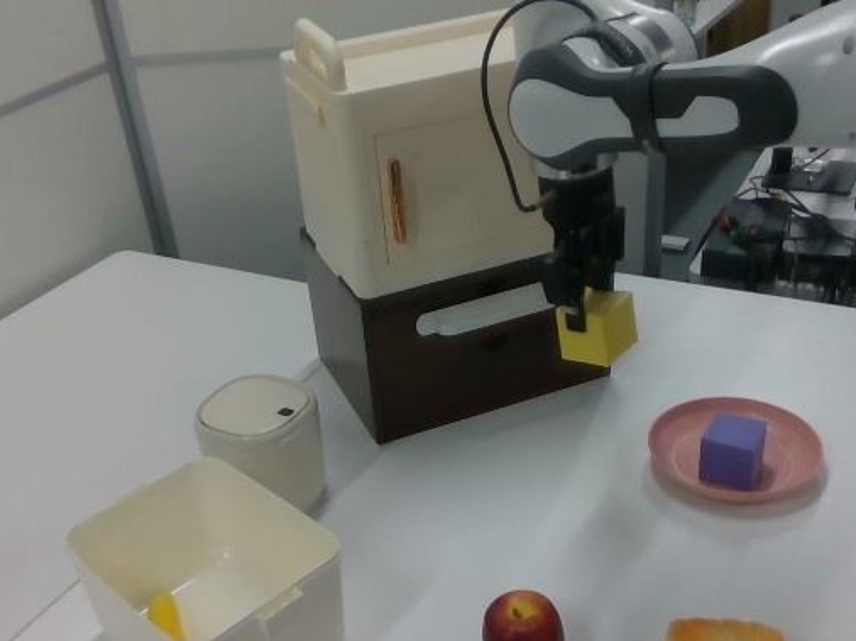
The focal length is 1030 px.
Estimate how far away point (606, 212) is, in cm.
103.0
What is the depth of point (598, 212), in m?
1.024
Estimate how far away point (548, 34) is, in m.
0.927
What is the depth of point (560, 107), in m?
0.831
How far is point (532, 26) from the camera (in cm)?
93.3
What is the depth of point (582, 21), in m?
0.914
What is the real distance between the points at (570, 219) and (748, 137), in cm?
29.5
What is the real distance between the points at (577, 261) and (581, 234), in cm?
2.8
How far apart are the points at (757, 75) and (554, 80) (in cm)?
17.1
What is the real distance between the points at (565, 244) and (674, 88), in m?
0.293
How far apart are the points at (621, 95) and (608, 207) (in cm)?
24.4
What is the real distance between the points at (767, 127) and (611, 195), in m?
0.305
